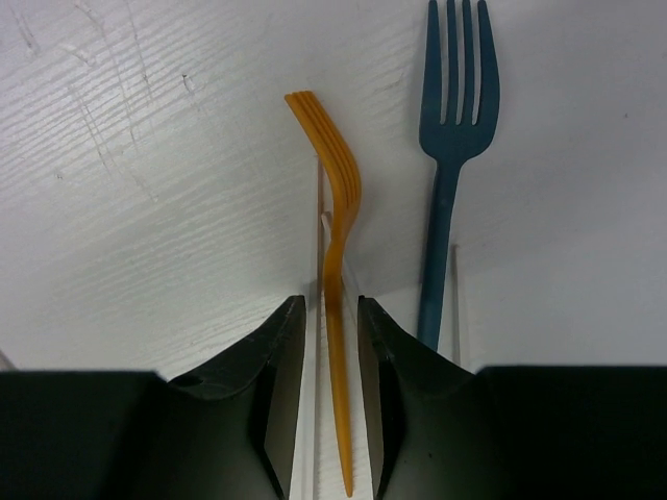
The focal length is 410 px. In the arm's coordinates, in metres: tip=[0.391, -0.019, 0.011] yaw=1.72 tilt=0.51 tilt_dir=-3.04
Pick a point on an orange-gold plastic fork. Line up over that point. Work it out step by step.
Orange-gold plastic fork: pixel (336, 208)
Going straight down, the gripper lands at: (329, 300)
Gap right in the picture ≈ 0.003 m
Gap up in the picture ≈ 0.035 m
Picture right, in the arm's axes = (cos(yaw), sin(yaw)) = (cos(1.72), sin(1.72)) = (-0.149, 0.989)
Picture up, in the arm's axes = (-sin(yaw), cos(yaw)) = (-0.989, -0.149)
Move = gap right × picture right + gap up × picture up = 0.003 × (-0.149, 0.989) + 0.035 × (-0.989, -0.149) = (-0.035, -0.002) m
Target = tip + move = (0.391, -0.019) + (-0.035, -0.002) = (0.356, -0.021) m
Length of the move = √((-0.035)² + (-0.002)²) = 0.035 m
Lined up already (within 0.02 m)? 0.035 ≥ 0.02, so no
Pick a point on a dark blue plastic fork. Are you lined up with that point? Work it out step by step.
Dark blue plastic fork: pixel (456, 125)
Going straight down, the gripper lands at: (329, 300)
Gap right in the picture ≈ 0.043 m
Gap up in the picture ≈ 0.061 m
Picture right, in the arm's axes = (cos(yaw), sin(yaw)) = (cos(1.72), sin(1.72)) = (-0.149, 0.989)
Picture up, in the arm's axes = (-sin(yaw), cos(yaw)) = (-0.989, -0.149)
Move = gap right × picture right + gap up × picture up = 0.043 × (-0.149, 0.989) + 0.061 × (-0.989, -0.149) = (-0.067, 0.033) m
Target = tip + move = (0.391, -0.019) + (-0.067, 0.033) = (0.324, 0.014) m
Length of the move = √((-0.067)² + 0.033²) = 0.075 m
Lined up (within 0.02 m)? 0.075 ≥ 0.02, so no
